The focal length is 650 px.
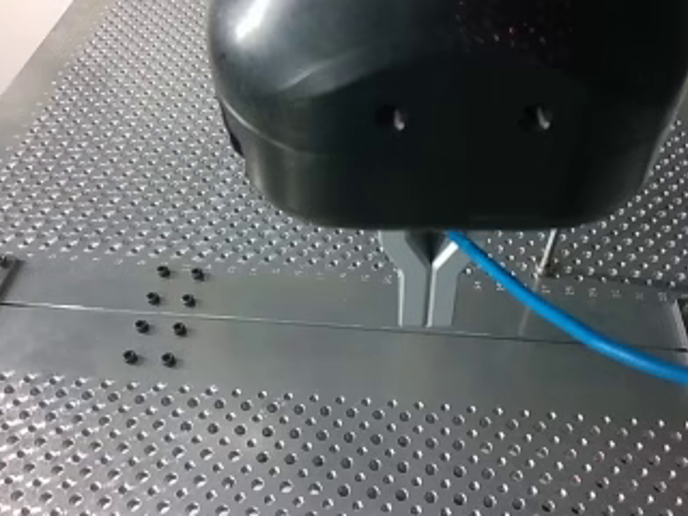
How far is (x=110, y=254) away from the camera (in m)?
0.601

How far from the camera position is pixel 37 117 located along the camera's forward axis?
0.740 meters

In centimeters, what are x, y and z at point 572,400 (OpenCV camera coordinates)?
(17.6, 11.0, 49.0)

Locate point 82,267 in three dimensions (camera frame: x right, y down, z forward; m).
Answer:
(-0.229, 0.009, 0.591)

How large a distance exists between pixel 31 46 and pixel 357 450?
2.224 feet

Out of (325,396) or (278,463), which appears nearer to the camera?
(278,463)

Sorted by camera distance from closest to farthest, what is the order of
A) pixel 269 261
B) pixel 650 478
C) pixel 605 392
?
pixel 650 478, pixel 605 392, pixel 269 261

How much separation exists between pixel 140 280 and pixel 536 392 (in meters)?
0.346

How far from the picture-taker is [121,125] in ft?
2.394

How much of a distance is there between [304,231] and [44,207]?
0.819 ft

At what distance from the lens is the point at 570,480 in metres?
0.450

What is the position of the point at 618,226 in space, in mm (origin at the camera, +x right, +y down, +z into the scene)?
(263, -30, 616)

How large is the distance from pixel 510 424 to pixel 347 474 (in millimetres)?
128

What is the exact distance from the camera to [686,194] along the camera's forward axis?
2.112ft

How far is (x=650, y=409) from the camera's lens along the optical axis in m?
0.484

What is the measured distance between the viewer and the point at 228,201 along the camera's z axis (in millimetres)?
647

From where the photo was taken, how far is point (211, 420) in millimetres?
487

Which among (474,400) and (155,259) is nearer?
(474,400)

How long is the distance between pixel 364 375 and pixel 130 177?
1.084ft

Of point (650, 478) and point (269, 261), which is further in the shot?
point (269, 261)

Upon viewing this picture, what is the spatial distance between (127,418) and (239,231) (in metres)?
0.203

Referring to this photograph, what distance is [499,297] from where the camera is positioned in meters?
0.560

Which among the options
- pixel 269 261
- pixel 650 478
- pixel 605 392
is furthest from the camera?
pixel 269 261
